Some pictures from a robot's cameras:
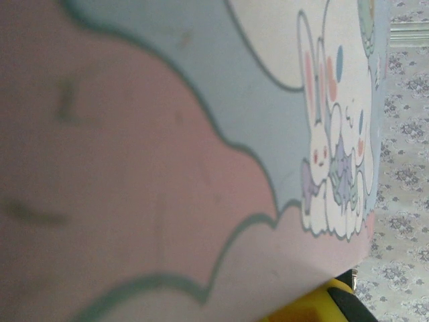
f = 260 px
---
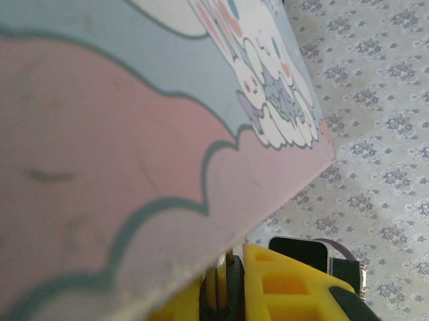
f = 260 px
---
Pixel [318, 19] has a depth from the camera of 626 millimeters.
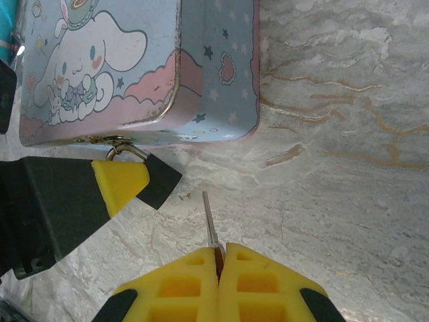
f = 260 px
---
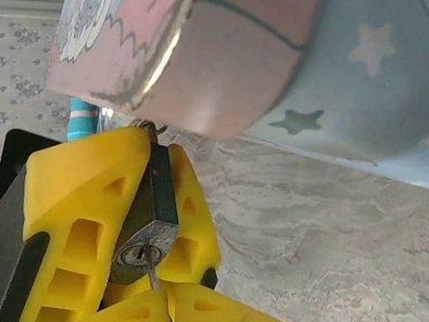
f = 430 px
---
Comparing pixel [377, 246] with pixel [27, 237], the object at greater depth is pixel [377, 246].
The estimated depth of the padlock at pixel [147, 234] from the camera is 109 millimeters.
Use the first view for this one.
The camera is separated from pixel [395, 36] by 668 millimeters.
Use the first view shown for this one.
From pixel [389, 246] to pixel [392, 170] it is 182 millimeters.
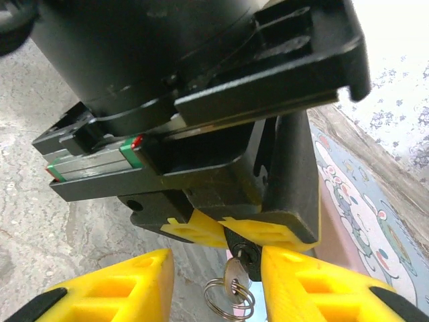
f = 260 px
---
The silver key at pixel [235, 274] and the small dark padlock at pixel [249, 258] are 10 millimeters apart.
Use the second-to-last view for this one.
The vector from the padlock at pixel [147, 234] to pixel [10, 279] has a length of 36 millimeters.
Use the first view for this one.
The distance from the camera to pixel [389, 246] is 609 millimeters.
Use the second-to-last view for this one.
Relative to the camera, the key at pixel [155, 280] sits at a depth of 114 millimeters.
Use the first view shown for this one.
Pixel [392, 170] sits 635 millimeters from the camera.
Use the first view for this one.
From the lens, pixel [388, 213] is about 622 millimeters away.
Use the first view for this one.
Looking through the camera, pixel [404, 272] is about 591 millimeters away.
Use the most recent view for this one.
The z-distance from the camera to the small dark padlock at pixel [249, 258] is 109 millimeters.
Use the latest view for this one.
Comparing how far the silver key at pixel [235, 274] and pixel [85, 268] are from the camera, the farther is pixel [85, 268].
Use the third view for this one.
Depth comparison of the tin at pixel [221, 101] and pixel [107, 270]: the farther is pixel [107, 270].
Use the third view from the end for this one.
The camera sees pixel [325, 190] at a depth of 136 millimeters.
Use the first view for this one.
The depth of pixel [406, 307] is 579 millimeters.
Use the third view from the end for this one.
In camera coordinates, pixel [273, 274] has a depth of 70 millimeters.
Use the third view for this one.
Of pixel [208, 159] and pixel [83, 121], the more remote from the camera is pixel [208, 159].
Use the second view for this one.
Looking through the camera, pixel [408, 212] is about 528 millimeters away.
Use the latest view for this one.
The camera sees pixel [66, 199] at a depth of 88 millimeters.
